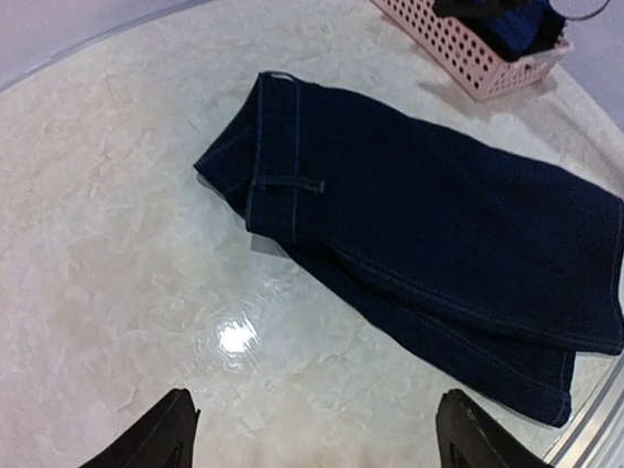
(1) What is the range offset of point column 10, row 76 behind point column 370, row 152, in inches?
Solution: approx. 2.1 inches
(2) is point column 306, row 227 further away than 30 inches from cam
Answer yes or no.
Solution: no
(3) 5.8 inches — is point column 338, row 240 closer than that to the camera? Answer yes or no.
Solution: no
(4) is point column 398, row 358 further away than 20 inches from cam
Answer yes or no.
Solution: no
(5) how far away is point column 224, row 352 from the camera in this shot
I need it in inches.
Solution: approx. 11.4 inches
